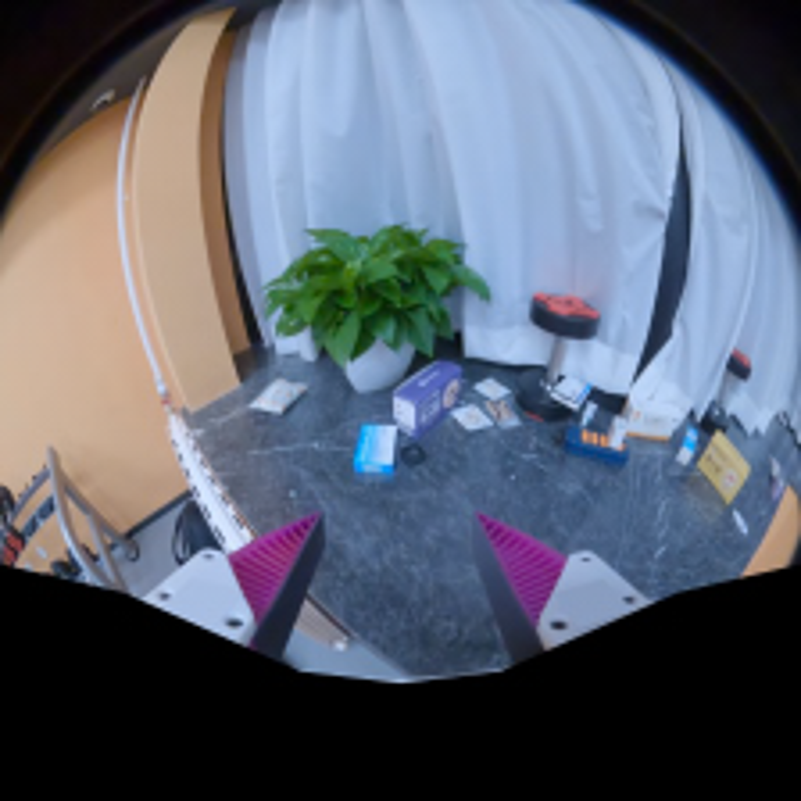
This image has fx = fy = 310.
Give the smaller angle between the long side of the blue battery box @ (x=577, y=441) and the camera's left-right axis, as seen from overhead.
27°
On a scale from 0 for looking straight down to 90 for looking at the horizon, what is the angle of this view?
53°
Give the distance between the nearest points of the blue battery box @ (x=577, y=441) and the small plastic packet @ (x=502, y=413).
107 millimeters
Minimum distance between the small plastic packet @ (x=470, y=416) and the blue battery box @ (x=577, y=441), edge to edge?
170 millimeters
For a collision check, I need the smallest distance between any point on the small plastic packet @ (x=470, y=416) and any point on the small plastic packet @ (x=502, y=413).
17 millimeters
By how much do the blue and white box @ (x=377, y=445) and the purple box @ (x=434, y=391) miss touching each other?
14 millimeters
